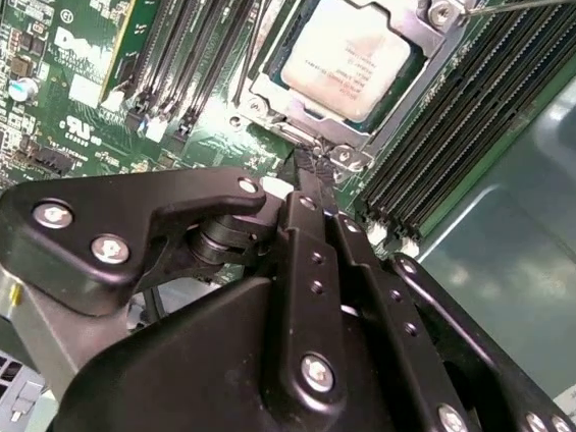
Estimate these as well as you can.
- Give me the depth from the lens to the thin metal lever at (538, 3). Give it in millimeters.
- 125 millimeters
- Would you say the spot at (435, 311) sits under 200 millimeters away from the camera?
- Yes
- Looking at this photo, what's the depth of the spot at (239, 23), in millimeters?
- 162 millimeters
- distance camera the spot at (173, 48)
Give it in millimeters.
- 166 millimeters
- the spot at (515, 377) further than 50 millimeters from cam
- Yes
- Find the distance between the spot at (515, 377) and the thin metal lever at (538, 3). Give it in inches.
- 4.3 inches
